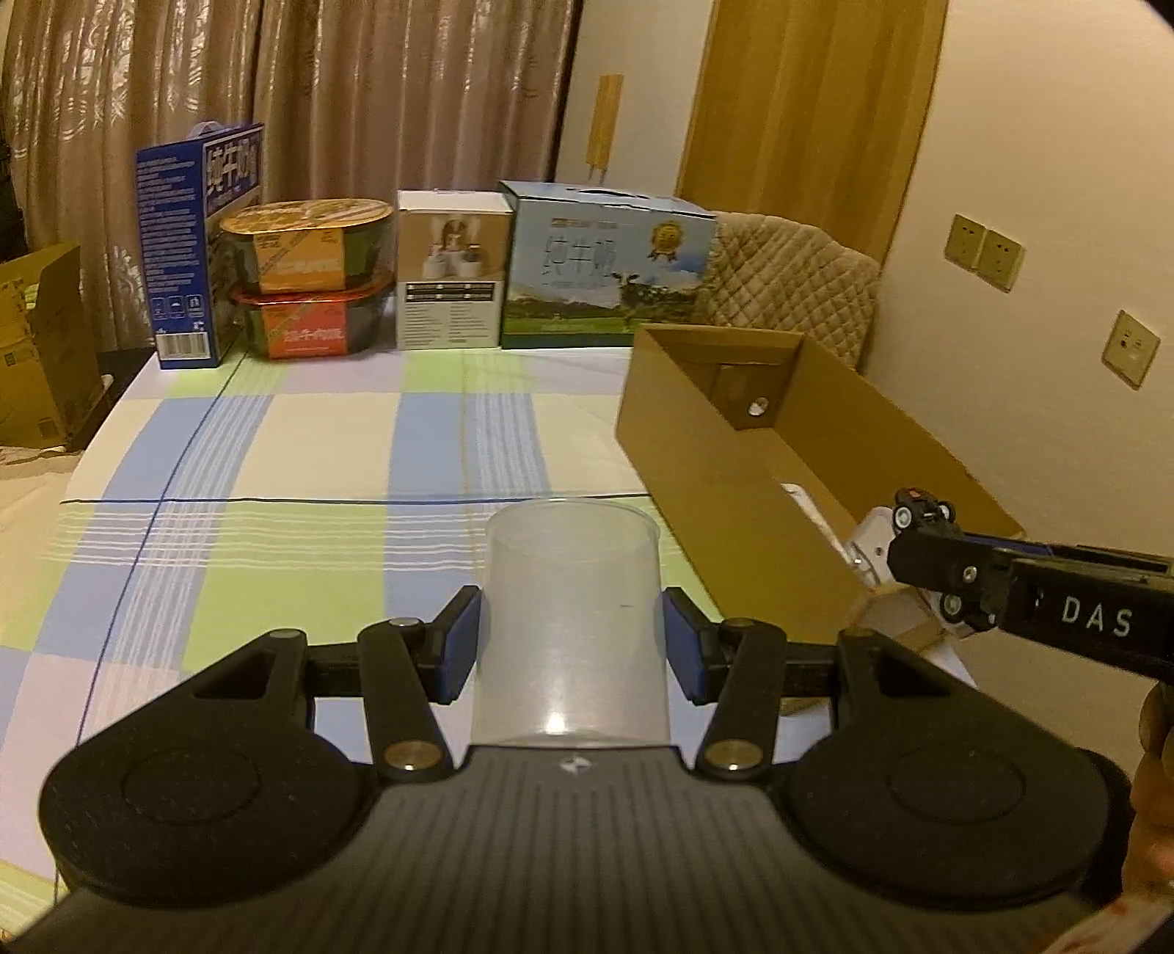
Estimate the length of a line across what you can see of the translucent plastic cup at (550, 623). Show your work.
Actual size ~ 4.6 cm
Edges: (480, 623), (662, 623)
Size in pixels = 662 - 480 = 182 px
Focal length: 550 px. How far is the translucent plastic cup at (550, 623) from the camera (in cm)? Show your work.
Depth = focal length * actual size / size in pixels = 550 * 4.6 / 182 = 13.9 cm
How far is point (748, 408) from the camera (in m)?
0.60
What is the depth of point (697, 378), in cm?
55.2
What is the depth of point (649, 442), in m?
0.49
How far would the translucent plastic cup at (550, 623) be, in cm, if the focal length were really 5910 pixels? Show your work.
Depth = focal length * actual size / size in pixels = 5910 * 4.6 / 182 = 149.4 cm
